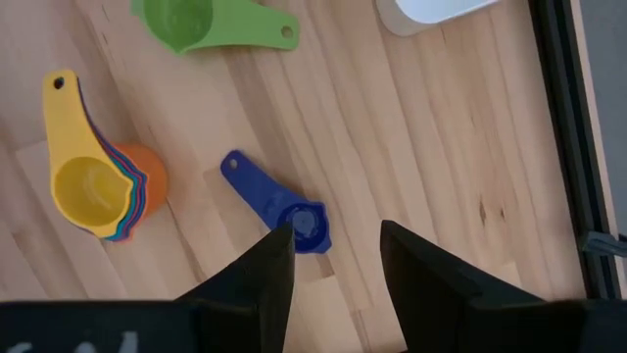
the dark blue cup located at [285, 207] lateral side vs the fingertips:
Left.
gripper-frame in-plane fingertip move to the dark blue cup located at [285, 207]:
Left by 3.4 cm / down by 7.8 cm.
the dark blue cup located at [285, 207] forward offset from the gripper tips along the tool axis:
17.9 cm.
